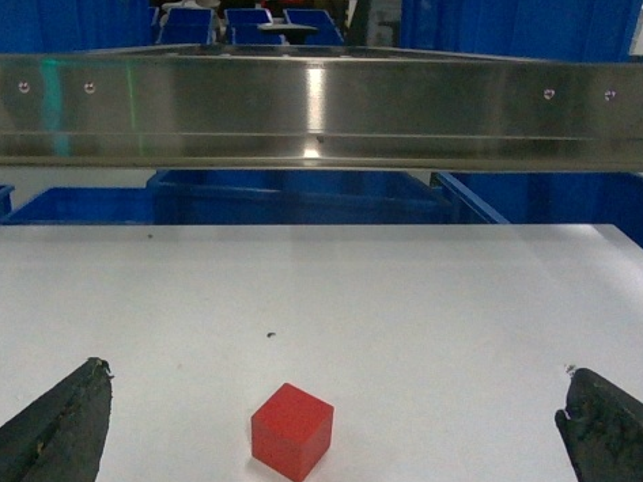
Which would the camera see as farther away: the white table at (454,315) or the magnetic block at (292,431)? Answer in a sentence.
It's the white table.

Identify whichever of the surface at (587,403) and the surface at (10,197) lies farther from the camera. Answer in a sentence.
The surface at (10,197) sits farther back.

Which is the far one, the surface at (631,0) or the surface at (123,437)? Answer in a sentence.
The surface at (631,0) is further away.

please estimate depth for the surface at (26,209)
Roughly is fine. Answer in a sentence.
It's roughly 1.32 m from the lens.

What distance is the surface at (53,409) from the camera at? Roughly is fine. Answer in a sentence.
The surface at (53,409) sits about 0.08 m away.

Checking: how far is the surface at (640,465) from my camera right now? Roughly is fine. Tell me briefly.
Somewhere near 0.08 m.

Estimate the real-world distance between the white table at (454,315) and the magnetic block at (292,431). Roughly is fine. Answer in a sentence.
I'd say 0.21 m.

